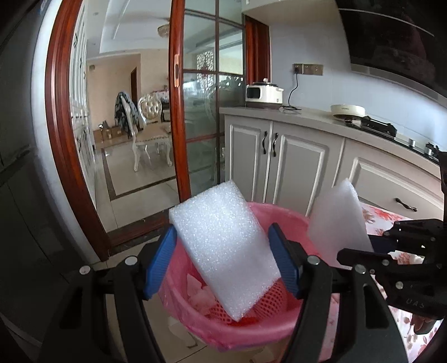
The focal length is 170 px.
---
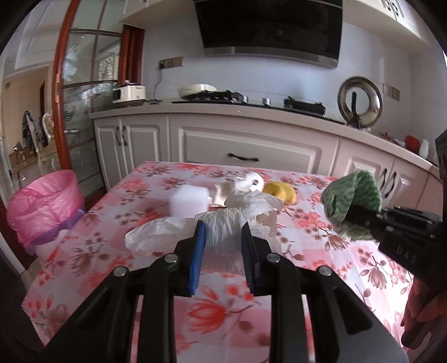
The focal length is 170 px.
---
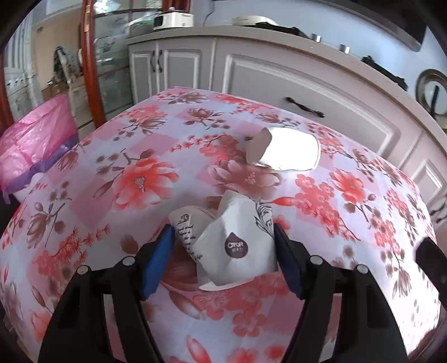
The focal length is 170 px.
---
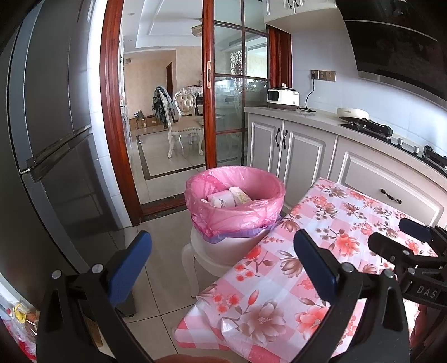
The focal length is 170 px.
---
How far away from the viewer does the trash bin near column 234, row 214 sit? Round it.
Approximately 14in
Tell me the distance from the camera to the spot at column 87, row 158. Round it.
Approximately 26in
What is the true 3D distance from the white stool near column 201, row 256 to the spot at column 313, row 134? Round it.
Approximately 32in
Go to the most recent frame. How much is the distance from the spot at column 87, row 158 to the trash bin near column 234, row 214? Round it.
Approximately 32in
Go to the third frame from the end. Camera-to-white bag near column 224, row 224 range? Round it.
Approximately 5in
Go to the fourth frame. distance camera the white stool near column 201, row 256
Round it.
Approximately 19in
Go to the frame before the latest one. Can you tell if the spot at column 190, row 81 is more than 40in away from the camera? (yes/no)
No
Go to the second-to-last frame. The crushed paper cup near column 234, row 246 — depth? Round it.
Approximately 3in
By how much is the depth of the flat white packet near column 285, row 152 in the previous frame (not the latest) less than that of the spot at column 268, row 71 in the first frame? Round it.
41in
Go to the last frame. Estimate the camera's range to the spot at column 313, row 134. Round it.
Approximately 32in
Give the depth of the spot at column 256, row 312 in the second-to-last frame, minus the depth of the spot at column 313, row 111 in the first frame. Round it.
-39in
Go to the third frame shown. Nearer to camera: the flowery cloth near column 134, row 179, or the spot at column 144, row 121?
The flowery cloth near column 134, row 179
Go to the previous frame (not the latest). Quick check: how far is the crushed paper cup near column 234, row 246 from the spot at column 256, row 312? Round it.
Approximately 3in
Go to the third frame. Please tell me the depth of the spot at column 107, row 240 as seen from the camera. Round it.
Approximately 5in
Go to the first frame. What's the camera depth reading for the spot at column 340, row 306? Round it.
Approximately 2in
